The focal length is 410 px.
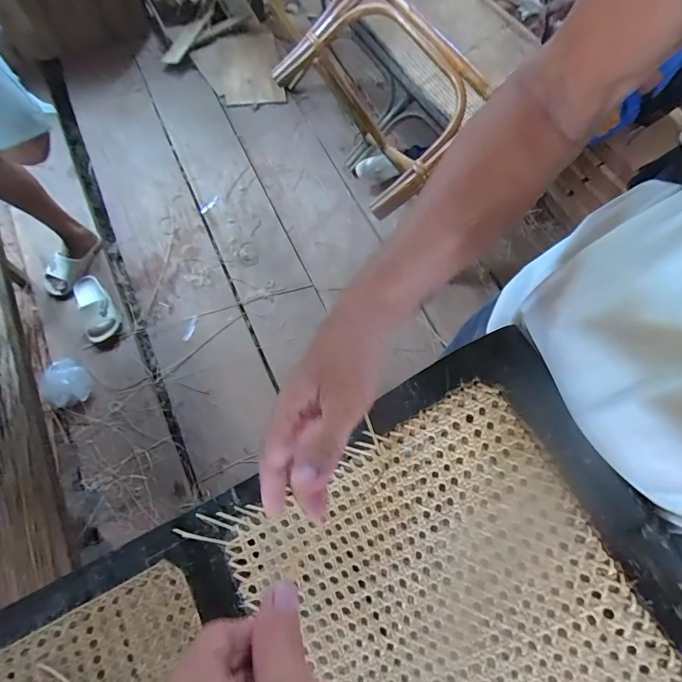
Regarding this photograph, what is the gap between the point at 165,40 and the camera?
1.773 metres

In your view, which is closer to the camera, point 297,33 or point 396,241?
point 396,241

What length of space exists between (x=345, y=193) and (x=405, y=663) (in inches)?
57.10

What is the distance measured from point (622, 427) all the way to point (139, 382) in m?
1.233

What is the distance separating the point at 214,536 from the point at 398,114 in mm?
1447

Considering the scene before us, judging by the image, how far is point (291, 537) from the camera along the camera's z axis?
398mm

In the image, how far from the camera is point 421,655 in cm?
33.4

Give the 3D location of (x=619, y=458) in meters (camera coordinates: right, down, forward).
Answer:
(0.212, 0.090, 0.310)

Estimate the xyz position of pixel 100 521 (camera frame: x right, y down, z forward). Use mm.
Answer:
(-621, 465, 1052)

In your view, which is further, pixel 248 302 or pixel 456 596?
pixel 248 302

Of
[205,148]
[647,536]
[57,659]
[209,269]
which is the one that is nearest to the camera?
[647,536]

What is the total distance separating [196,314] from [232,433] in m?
0.406

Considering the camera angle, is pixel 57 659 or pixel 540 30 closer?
pixel 57 659

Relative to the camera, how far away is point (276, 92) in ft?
5.463

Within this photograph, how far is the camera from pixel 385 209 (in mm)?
986

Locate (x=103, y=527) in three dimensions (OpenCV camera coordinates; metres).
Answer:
(-0.611, 0.479, 1.047)

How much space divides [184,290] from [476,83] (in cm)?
101.2

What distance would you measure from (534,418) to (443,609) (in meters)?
0.174

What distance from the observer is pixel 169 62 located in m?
1.689

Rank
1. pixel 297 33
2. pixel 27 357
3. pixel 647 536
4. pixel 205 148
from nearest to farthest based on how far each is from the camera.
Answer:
1. pixel 647 536
2. pixel 27 357
3. pixel 205 148
4. pixel 297 33

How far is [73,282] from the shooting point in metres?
1.299

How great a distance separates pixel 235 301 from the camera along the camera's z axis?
1.343 meters

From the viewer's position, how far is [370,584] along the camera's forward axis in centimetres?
36.2
